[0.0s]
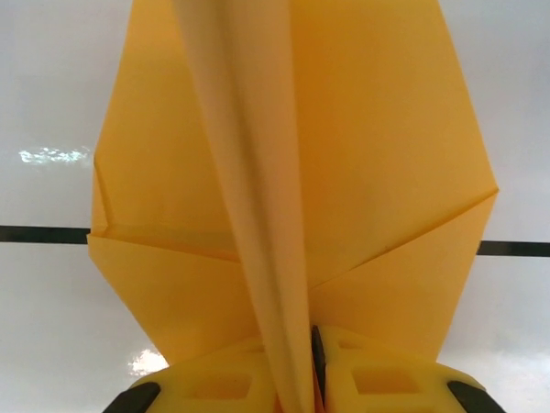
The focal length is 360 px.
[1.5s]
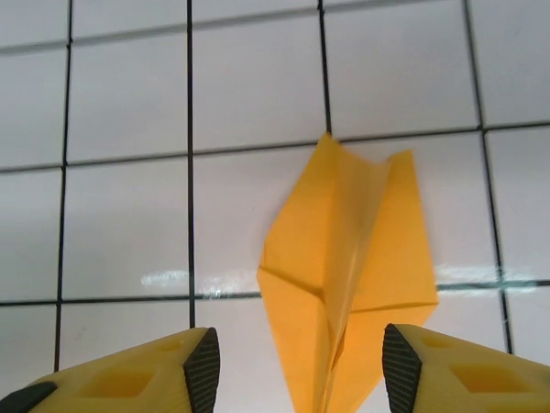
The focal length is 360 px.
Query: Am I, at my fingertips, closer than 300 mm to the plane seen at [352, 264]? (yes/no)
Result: yes
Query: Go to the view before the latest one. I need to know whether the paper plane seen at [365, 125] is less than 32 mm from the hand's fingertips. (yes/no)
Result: no
